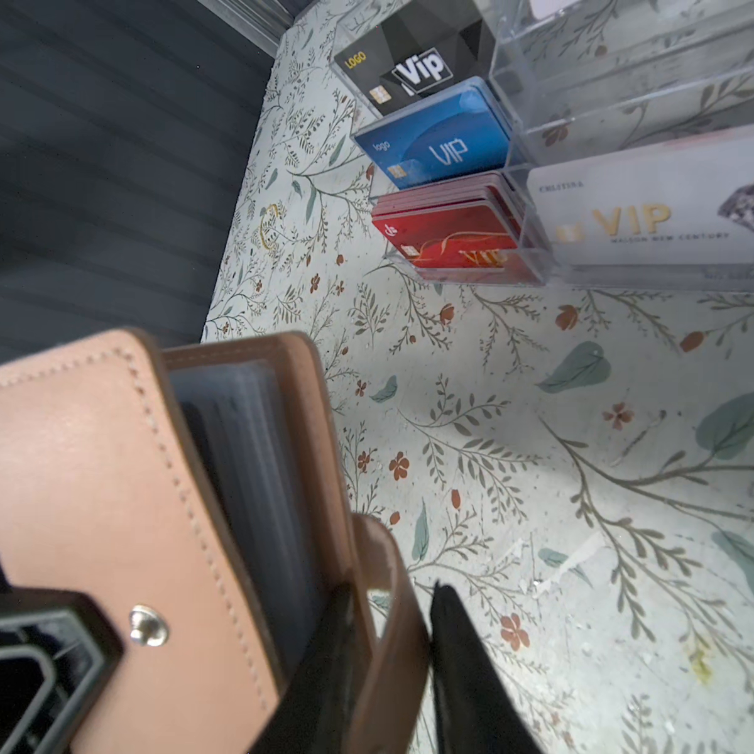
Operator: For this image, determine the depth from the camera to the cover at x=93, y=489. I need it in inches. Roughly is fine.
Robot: 3 in
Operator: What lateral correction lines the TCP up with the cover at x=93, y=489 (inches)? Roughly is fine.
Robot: left: 2 in
